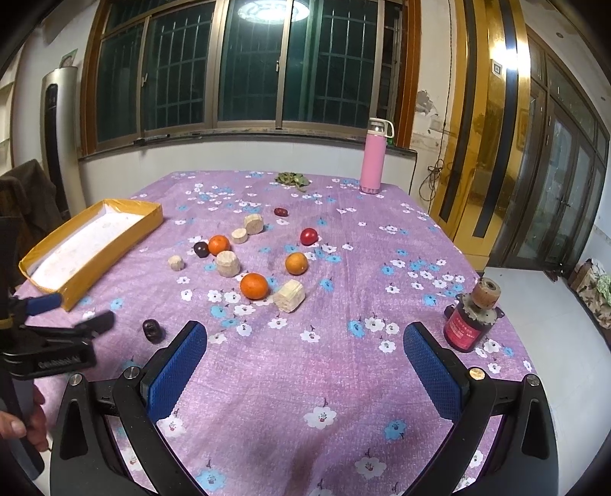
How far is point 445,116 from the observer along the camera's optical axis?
113.1 centimetres

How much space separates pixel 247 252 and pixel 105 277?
251 millimetres

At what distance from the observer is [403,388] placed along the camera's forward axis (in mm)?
187

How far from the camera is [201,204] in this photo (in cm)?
53.7

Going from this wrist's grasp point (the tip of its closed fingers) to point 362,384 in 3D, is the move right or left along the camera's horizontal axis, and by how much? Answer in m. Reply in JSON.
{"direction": "right", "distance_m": 0.055}

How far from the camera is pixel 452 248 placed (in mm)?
424

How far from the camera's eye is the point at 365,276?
34.0 centimetres

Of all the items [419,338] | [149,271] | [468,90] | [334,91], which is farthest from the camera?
[334,91]

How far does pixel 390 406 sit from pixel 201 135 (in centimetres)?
160.4

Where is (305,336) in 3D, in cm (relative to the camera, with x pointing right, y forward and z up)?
(0.2, 24.4, -8.9)

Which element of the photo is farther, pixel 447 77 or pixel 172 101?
pixel 172 101

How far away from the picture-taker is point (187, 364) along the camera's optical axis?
0.082m

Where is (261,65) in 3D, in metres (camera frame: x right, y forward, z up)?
(-0.276, 1.144, 1.229)

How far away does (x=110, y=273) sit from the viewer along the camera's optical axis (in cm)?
28.9

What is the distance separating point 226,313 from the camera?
0.853 ft

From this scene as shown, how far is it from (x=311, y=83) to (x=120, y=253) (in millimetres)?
1451

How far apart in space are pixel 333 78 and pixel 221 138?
0.848m

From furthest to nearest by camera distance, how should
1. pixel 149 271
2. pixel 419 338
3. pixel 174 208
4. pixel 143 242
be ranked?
pixel 174 208
pixel 143 242
pixel 149 271
pixel 419 338

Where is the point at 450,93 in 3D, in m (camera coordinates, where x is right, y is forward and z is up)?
(0.950, 1.029, 1.045)

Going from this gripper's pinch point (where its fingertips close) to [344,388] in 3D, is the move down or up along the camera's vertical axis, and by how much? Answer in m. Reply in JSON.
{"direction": "down", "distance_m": 0.088}

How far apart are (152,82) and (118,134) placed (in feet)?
1.662

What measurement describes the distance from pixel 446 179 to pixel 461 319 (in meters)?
1.455

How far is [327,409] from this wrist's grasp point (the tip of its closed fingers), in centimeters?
10.8

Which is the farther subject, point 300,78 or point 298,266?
point 300,78

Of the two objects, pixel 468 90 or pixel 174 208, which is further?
pixel 468 90

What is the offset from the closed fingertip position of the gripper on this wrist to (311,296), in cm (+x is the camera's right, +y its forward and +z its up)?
(0.9, 16.9, -1.8)

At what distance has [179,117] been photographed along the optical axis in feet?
4.487
